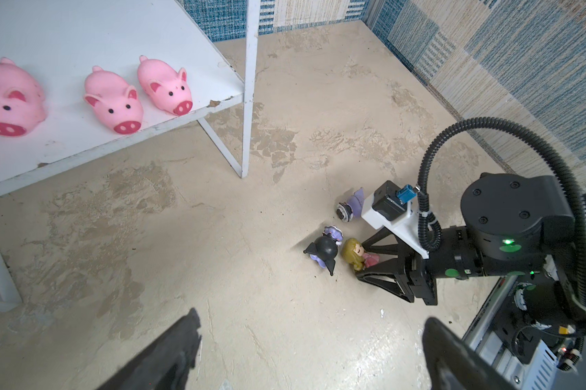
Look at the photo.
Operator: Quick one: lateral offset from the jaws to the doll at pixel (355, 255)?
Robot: In the left-right direction, the doll at pixel (355, 255) is displaced from the claw by 6.9 centimetres right.
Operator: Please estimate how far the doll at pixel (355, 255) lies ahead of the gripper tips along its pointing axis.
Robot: Counting only the direction the gripper points, the doll at pixel (355, 255) is ahead of the jaw tips by 21.1 centimetres.
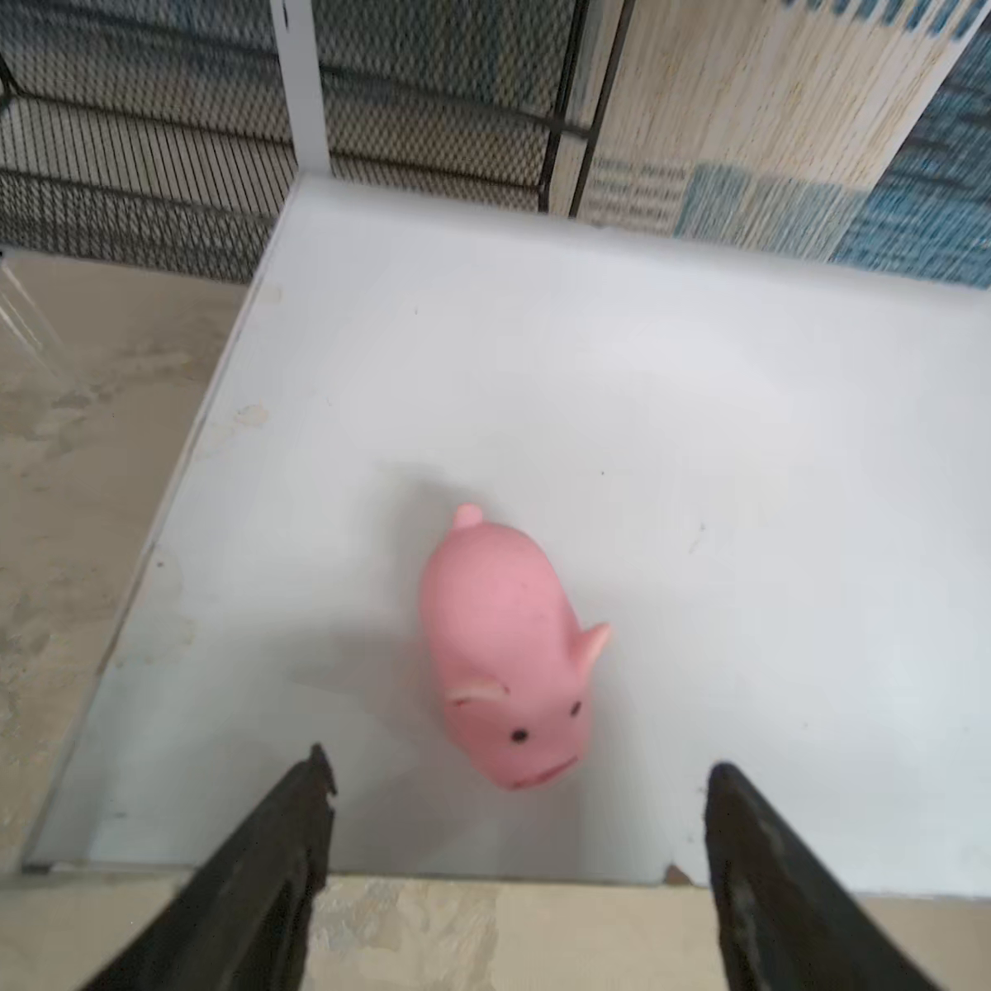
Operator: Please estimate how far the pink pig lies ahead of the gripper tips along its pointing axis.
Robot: Counting only the direction the gripper points, the pink pig is ahead of the jaw tips by 1.5 centimetres.
